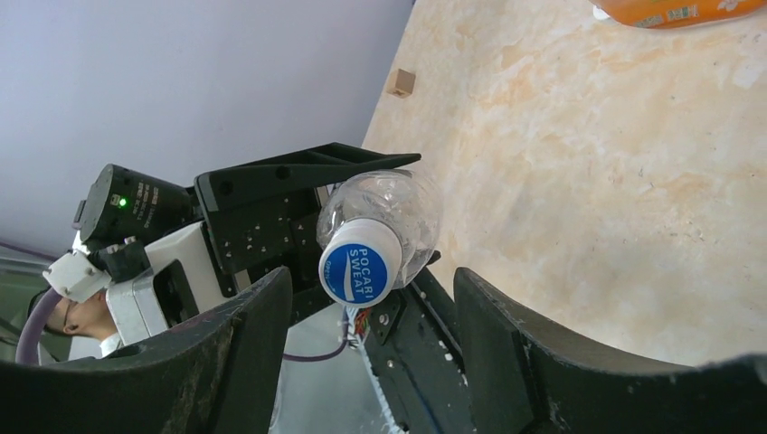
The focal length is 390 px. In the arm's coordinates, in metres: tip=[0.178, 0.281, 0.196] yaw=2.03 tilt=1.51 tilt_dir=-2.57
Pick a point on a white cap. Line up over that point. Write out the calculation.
White cap: at (360, 259)
Spot straight below the gripper: (373, 273)
Gap right in the image ~ 0.002 m
Gap up in the image ~ 0.004 m
Image right, in the arm's axes = (cos(yaw), sin(yaw)) = (cos(2.03), sin(2.03)) = (-0.443, 0.896)
Image up, in the arm's axes = (-sin(yaw), cos(yaw)) = (-0.896, -0.443)
Move = gap right * image right + gap up * image up = 0.002 * (-0.443, 0.896) + 0.004 * (-0.896, -0.443) = (-0.004, 0.000) m
Target = tip + move = (0.178, 0.281) + (-0.004, 0.000) = (0.174, 0.281) m
Distance to move = sqrt((-0.004)**2 + 0.000**2) = 0.004 m
Lined up to begin with (within 0.02 m)? 0.004 < 0.02, so yes
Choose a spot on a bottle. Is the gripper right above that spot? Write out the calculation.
Bottle: at (368, 226)
Spot straight below the gripper: (373, 273)
Gap right in the image ~ 0.001 m
Gap up in the image ~ 0.020 m
Image right, in the arm's axes = (cos(yaw), sin(yaw)) = (cos(2.03), sin(2.03)) = (-0.443, 0.896)
Image up, in the arm's axes = (-sin(yaw), cos(yaw)) = (-0.896, -0.443)
Move = gap right * image right + gap up * image up = 0.001 * (-0.443, 0.896) + 0.020 * (-0.896, -0.443) = (-0.018, -0.008) m
Target = tip + move = (0.178, 0.281) + (-0.018, -0.008) = (0.160, 0.273) m
Distance to move = sqrt((-0.018)**2 + (-0.008)**2) = 0.01970 m
Lined up (within 0.02 m)? 0.01970 < 0.02, so yes
